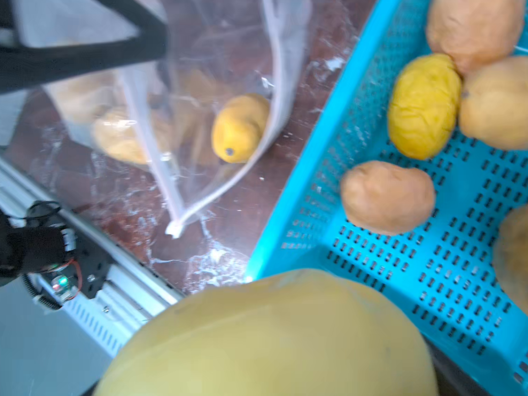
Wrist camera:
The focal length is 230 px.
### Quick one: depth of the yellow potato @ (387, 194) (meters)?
0.203 m

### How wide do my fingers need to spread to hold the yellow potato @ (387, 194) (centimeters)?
8.1 cm

